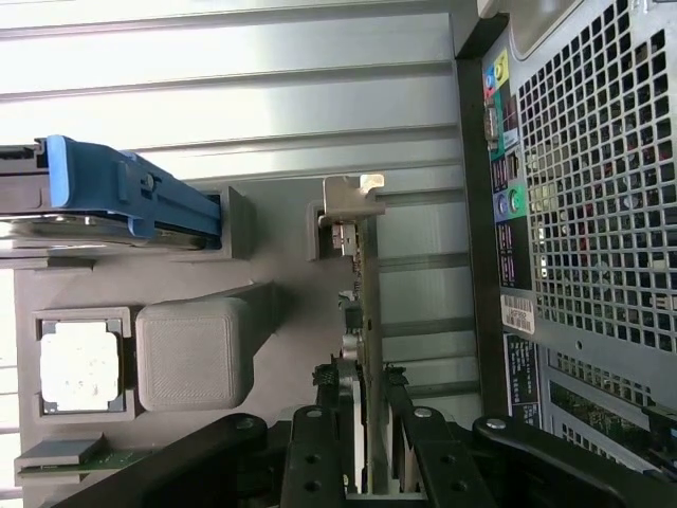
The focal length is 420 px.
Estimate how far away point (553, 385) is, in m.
0.225
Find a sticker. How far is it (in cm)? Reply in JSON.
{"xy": [515, 309], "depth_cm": 22.1}
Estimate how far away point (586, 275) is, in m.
0.159
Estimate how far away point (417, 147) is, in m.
0.257
